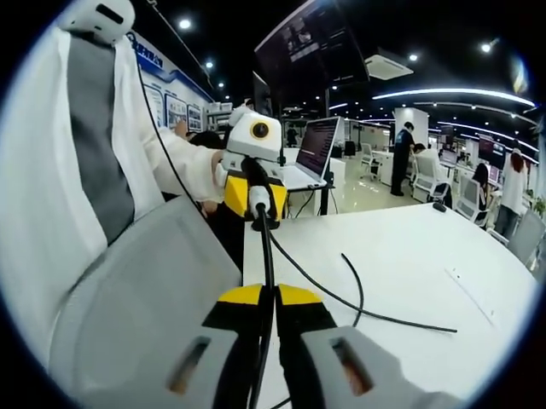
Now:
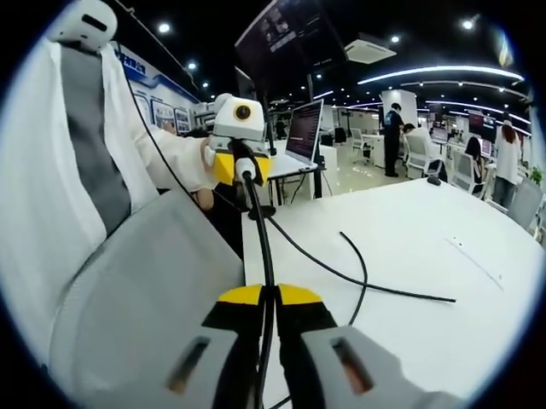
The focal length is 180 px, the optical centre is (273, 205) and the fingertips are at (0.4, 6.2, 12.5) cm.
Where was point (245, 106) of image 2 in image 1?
[263, 123]
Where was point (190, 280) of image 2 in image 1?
[190, 290]
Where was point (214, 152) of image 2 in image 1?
[226, 173]
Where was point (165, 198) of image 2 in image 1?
[170, 206]
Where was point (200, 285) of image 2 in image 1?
[199, 294]
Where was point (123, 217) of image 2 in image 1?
[125, 225]
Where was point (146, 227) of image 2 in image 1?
[149, 234]
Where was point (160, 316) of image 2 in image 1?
[159, 324]
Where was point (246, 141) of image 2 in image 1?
[260, 161]
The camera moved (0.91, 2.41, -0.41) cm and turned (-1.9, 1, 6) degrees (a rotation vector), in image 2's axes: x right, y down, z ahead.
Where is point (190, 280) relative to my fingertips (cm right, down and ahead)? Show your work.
Same point in image 1: (190, 290)
Lens distortion: too large to triangulate
Depth ≈ 25.4 cm
Right of the camera ≈ -13.5 cm
Down from the camera ≈ 12.3 cm
From the fingertips = (right, down, depth) − fingertips = (-13.5, 12.3, 25.4) − (0.4, 6.2, 12.5) = (-13.9, 6.1, 12.9) cm
Would closing now pinch that exact spot? no
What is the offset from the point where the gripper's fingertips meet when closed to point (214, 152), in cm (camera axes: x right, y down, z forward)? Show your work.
Same point in image 1: (226, 173)
Lens distortion: too large to triangulate
Depth ≈ 22.1 cm
Right of the camera ≈ -7.7 cm
Down from the camera ≈ -7.0 cm
From the fingertips = (right, down, depth) − fingertips = (-7.7, -7.0, 22.1) − (0.4, 6.2, 12.5) = (-8.1, -13.2, 9.6) cm
Would closing now pinch that exact spot? no
